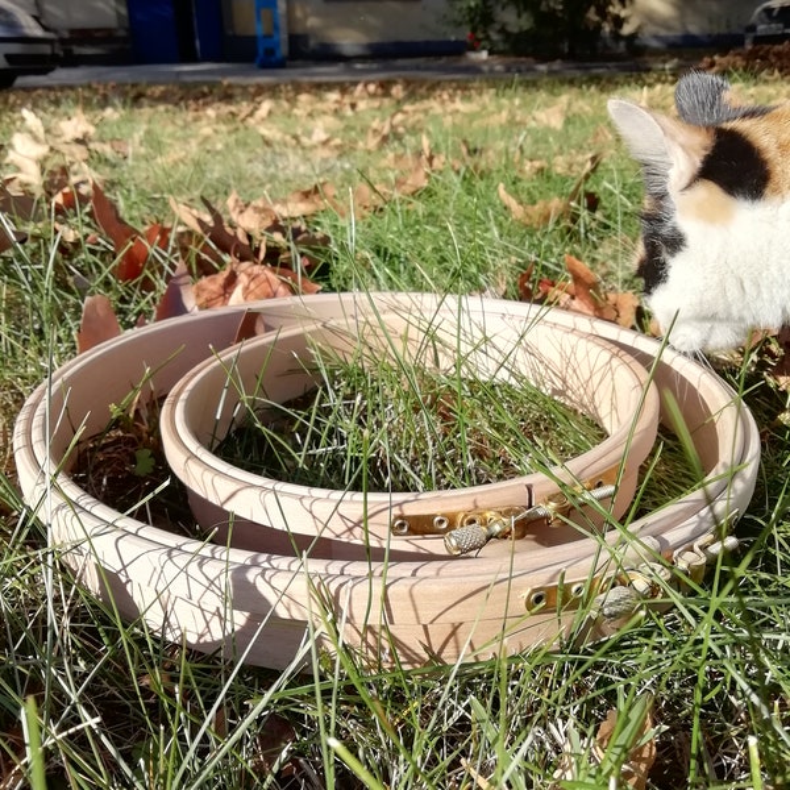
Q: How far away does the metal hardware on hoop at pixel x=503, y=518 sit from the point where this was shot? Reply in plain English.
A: 401 millimeters.
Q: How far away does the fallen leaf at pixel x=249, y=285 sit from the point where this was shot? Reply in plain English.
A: 585 millimeters.
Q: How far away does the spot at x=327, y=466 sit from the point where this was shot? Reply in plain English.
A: 489 millimeters.
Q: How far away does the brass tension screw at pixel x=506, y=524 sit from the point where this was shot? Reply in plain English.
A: 396 millimeters.
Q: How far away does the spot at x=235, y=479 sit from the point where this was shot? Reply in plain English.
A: 417 millimeters.
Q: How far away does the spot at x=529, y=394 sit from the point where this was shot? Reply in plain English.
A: 500 millimeters.
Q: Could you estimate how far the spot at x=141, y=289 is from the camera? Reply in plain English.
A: The depth is 617 millimeters.
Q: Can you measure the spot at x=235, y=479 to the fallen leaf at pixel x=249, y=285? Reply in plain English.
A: roughly 188 millimeters
